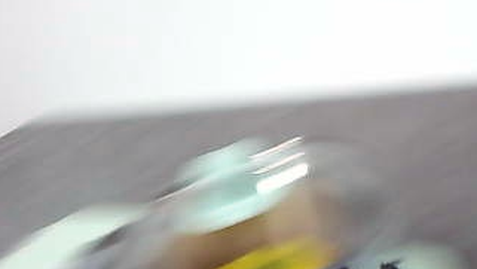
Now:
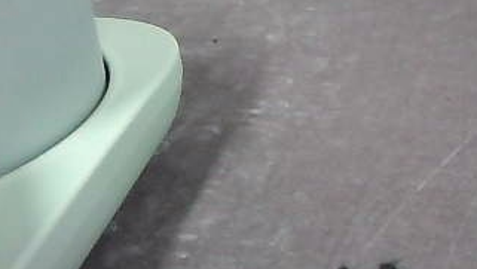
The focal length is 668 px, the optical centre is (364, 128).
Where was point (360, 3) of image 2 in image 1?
out of view
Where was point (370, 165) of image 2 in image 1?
out of view
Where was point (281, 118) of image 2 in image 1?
out of view
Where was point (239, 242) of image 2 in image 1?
out of view
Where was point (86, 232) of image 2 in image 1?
out of view
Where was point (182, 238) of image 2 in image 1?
out of view
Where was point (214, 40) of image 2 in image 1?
out of view
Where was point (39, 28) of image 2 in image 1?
out of view
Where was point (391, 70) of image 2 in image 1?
out of view
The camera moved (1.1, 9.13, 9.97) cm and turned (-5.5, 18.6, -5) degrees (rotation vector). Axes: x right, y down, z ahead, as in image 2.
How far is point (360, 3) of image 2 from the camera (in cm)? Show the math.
In image 1: out of view, so can't triangulate
Depth ≈ 51.2 cm
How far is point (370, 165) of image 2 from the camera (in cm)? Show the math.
In image 1: out of view, so can't triangulate
Depth ≈ 34.5 cm
